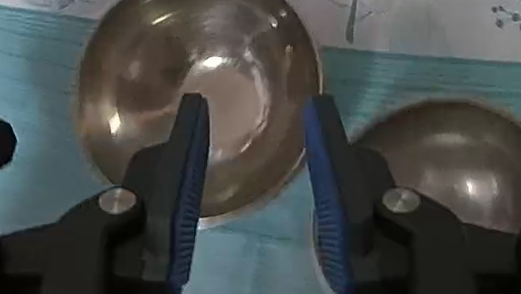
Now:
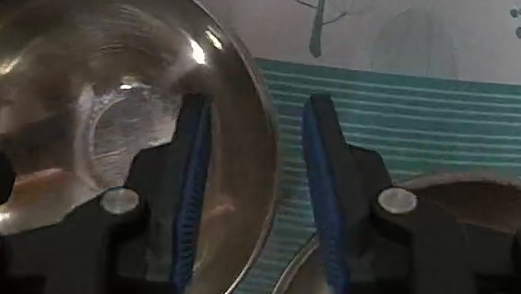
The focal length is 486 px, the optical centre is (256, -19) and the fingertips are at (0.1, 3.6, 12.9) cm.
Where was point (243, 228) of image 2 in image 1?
[292, 151]
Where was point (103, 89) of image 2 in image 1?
[195, 68]
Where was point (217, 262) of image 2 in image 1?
[268, 170]
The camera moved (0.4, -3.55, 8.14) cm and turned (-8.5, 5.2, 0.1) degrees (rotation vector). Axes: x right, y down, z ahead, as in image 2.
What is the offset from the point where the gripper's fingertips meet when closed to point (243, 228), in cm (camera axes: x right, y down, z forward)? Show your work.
Same point in image 1: (292, 151)
Lens distortion: too large to triangulate
Estimated depth ≈ 12.7 cm
Right of the camera ≈ -0.4 cm
Down from the camera ≈ 7.1 cm
Offset = (right, down, depth) - fingertips = (-0.4, 7.1, 12.7) - (0.1, 3.6, 12.9) = (-0.5, 3.5, -0.2) cm
Between the fingers? no
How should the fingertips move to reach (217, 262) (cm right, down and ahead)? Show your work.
Same point in image 1: (268, 170)
Lens distortion: too large to triangulate
Estimated depth ≈ 12.7 cm
Right of the camera ≈ -1.1 cm
Down from the camera ≈ 8.3 cm
Offset = (right, down, depth) - fingertips = (-1.1, 8.3, 12.7) - (0.1, 3.6, 12.9) = (-1.2, 4.7, -0.2) cm
Between the fingers? no
